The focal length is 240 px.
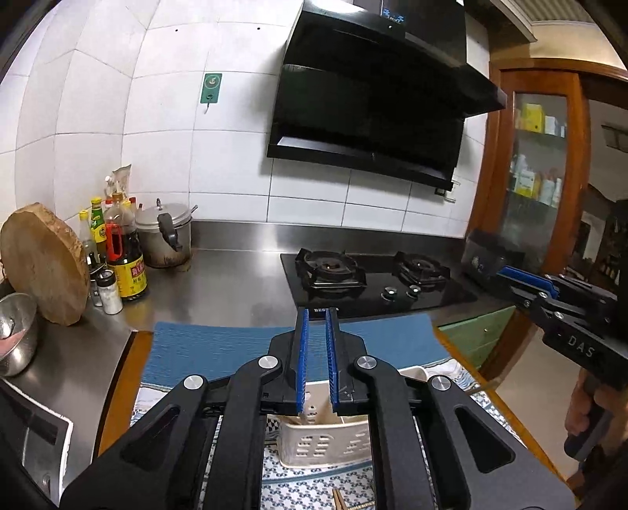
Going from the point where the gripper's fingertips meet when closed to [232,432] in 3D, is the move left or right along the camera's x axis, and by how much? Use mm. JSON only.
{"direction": "left", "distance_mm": 21}

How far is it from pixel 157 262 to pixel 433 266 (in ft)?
3.54

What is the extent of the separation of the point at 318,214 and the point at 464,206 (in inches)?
35.29

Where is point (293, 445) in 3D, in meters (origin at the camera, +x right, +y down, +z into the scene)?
(-0.026, 0.220, 0.212)

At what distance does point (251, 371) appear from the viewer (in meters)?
0.07

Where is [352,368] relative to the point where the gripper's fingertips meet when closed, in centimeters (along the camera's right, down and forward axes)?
(1.3, 0.6, -5.3)

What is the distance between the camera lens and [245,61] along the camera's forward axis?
2.234 feet

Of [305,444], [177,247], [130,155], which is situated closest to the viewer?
[305,444]

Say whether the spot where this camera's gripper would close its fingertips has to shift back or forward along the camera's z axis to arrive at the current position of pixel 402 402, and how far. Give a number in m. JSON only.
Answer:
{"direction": "back", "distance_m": 0.072}

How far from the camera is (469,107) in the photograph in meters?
0.78

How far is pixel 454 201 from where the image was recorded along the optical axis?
3.885ft

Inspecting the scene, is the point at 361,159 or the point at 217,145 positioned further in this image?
the point at 361,159

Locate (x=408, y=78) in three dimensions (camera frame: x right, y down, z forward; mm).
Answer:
(354, -675, 700)

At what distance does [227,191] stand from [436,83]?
0.94 metres

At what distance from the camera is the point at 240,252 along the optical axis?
947mm

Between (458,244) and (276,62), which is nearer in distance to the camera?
(276,62)

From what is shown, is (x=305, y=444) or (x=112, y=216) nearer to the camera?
(x=305, y=444)

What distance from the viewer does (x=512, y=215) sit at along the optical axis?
3.358 feet

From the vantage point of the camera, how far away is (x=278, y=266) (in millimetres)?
883

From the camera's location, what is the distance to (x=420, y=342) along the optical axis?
20.77 inches

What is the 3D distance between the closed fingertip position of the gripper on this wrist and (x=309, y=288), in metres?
0.64

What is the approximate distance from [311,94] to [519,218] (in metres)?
1.23

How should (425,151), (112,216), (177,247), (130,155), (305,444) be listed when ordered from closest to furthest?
(305,444), (112,216), (177,247), (130,155), (425,151)

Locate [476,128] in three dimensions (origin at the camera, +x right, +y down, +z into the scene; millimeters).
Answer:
(923, -724, 1035)

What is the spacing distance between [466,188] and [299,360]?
57.61 inches

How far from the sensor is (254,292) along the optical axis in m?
0.70

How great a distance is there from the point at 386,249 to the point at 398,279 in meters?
0.26
